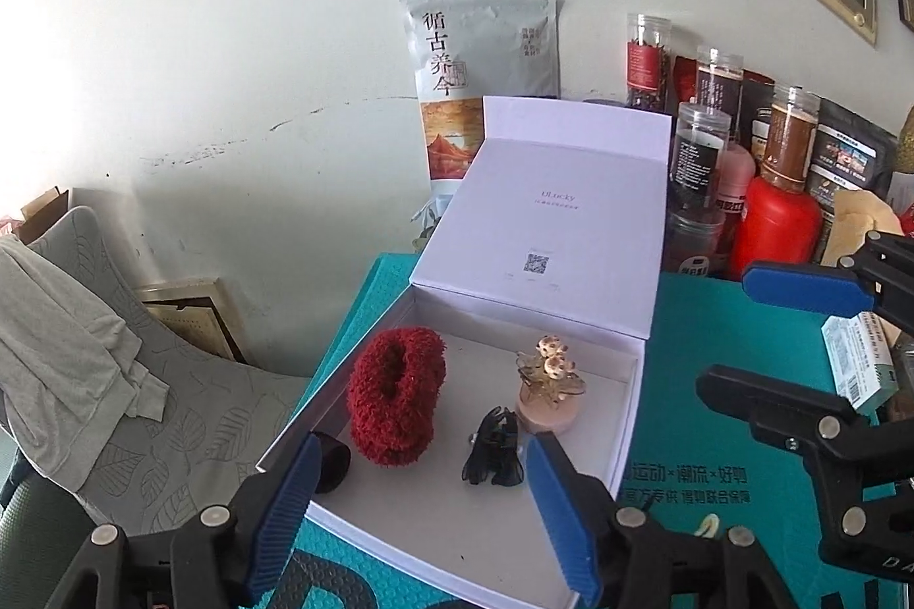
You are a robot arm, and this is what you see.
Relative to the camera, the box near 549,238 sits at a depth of 36.6 cm.
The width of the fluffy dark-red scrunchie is 6.2 cm.
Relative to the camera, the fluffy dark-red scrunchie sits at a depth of 28.9 cm.
